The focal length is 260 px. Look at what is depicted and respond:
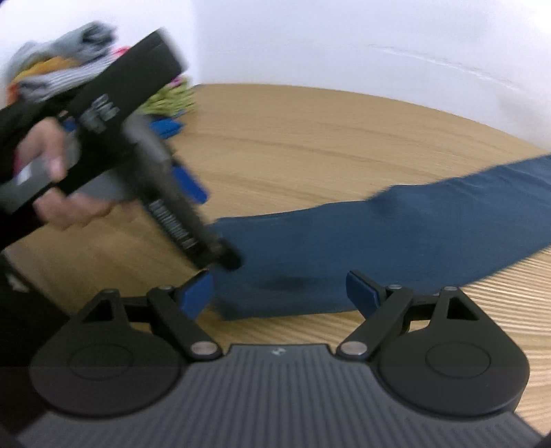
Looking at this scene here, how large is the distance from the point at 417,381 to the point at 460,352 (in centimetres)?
1.8

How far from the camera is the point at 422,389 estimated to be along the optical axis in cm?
4.3

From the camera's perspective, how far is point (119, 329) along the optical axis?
62 millimetres

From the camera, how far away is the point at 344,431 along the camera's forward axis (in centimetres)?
3.7

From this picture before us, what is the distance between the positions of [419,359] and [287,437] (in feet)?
0.126

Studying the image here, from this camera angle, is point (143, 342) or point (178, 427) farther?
point (143, 342)

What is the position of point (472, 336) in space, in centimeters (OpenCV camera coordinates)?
(5.7, 3.0, 5.6)

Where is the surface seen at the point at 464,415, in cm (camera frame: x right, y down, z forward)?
(3.9, 3.8, 3.3)

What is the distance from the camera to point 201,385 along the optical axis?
4.8cm

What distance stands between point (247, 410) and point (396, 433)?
3.0cm

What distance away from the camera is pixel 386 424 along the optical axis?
3.7cm

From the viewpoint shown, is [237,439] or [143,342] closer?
[237,439]

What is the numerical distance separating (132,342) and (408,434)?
7.1 cm

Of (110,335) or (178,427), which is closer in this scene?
(178,427)

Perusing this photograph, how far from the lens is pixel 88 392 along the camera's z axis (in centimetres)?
3.8

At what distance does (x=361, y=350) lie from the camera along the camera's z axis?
0.061 metres

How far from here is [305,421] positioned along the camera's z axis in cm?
4.0

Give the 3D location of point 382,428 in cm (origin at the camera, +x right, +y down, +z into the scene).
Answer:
(1.9, 3.6, 3.6)

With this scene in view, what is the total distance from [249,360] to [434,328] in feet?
0.178

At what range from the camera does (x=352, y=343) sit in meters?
0.064
